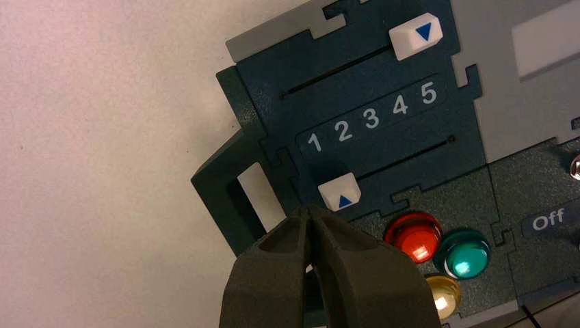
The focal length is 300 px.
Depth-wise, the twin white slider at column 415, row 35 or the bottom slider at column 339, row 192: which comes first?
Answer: twin white slider
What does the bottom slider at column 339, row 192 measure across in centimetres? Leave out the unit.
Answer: 1.9
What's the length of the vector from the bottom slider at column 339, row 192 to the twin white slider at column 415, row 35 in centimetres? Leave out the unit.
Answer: 7.5
